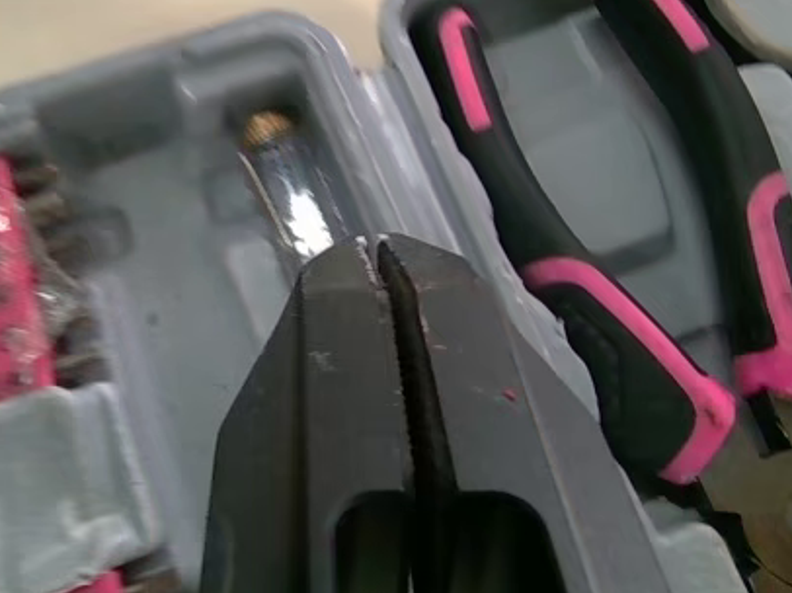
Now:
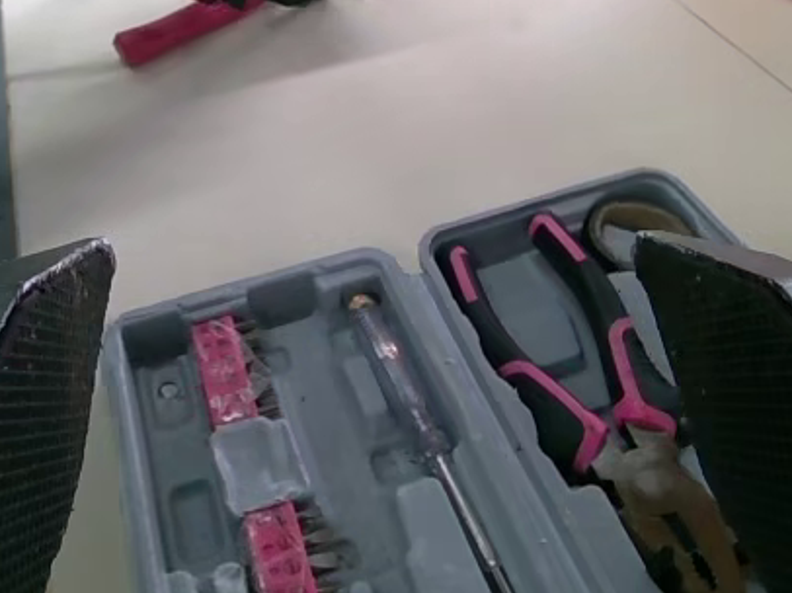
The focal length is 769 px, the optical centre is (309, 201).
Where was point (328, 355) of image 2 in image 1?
[203, 228]
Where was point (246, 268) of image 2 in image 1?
[50, 43]
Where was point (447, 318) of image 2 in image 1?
[433, 169]
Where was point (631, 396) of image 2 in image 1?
[789, 349]
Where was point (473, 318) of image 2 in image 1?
[480, 165]
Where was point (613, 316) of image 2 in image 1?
[755, 173]
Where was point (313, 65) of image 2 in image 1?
out of view
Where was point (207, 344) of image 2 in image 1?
out of view
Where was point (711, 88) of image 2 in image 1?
out of view
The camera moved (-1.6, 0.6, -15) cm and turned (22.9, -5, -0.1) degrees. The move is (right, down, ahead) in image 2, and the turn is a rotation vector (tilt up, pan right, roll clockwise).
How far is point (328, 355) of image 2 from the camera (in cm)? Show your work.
In image 1: (203, 228)
Lens distortion: small
Corrected for the turn = (203, 228) rotated by (-22.9, 5, 0.1) degrees = (264, 556)
Shift in y = 556 - 355 = 201 px
Pixels from centre = 556 - 201 = 355 px
Depth = (focal length * move down - pixels from centre * move ahead) / shift = (769 * 0.6 - 355 * (-15)) / 201 = (461.4 - (-5325)) / 201 = 5786.4 / 201 = 28.8 cm
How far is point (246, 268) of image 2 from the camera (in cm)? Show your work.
In image 1: (50, 43)
Lens distortion: small
Corrected for the turn = (50, 43) rotated by (-22.9, 5, 0.1) degrees = (124, 354)
Shift in x = 124 - 246 = -122 px
Pixels from centre = 124 - 309 = -185 px
Depth = (focal length * move right - pixels from centre * move ahead) / shift = (769 * (-1.6) - (-185) * (-15)) / (-122) = (-1230.4 - 2775) / (-122) = -4005.4 / (-122) = 32.8 cm
